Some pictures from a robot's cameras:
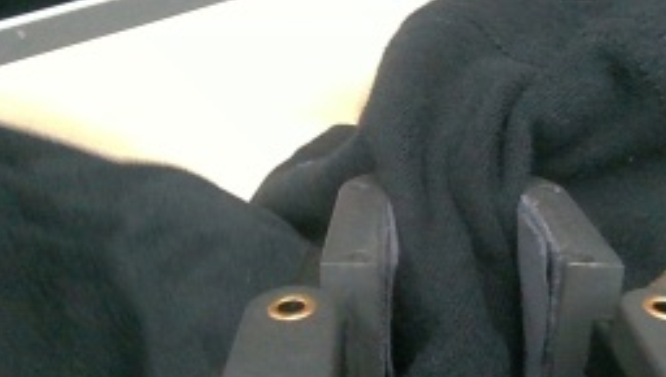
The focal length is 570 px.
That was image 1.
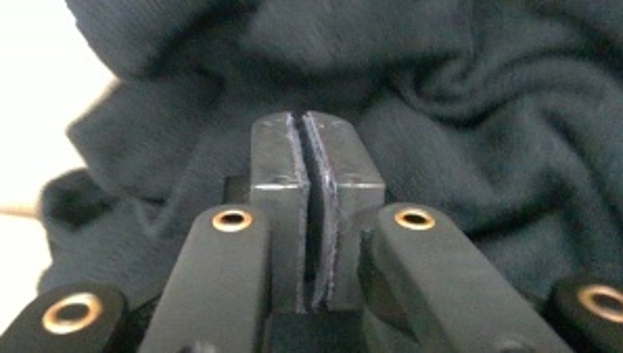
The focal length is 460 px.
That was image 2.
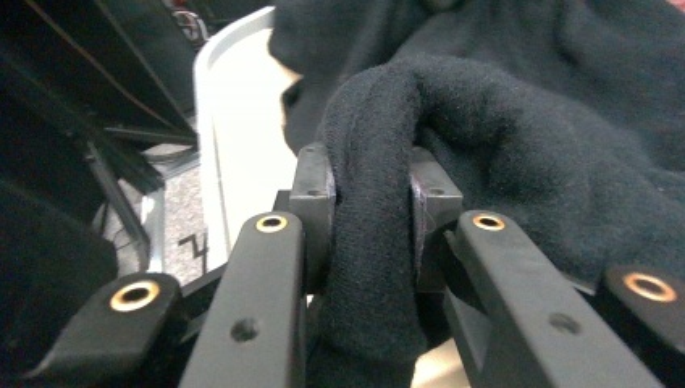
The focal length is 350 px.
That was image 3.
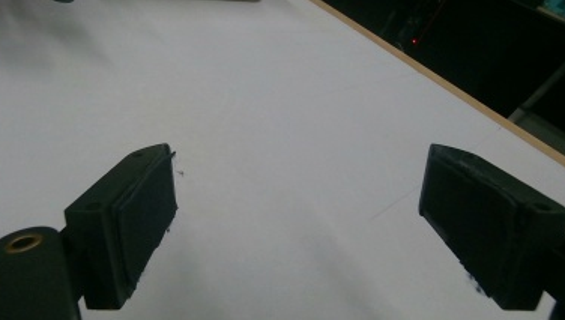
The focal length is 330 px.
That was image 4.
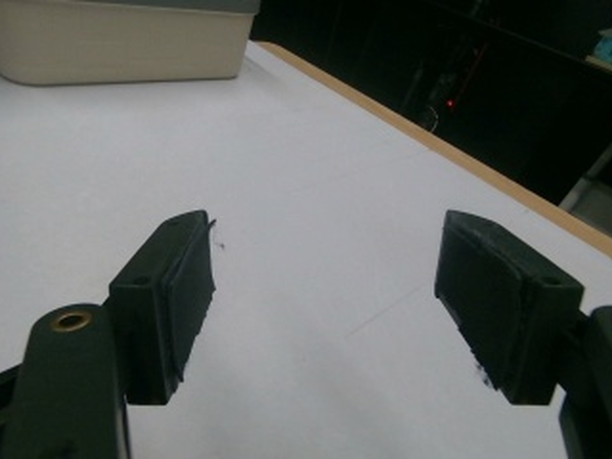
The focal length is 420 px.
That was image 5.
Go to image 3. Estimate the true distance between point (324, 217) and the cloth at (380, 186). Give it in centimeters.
1.7
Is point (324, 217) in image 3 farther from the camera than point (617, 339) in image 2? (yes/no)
yes
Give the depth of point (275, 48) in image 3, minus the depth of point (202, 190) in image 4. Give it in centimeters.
5.0
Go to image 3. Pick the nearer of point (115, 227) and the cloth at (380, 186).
cloth at (380, 186)
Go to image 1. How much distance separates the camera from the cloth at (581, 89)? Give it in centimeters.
9.6
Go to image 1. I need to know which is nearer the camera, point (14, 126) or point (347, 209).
point (347, 209)
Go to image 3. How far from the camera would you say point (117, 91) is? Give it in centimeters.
110.1
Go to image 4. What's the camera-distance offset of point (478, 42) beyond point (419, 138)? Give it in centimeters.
122.0
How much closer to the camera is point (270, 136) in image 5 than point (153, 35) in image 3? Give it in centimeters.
75.6
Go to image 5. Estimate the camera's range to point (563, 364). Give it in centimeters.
7.3
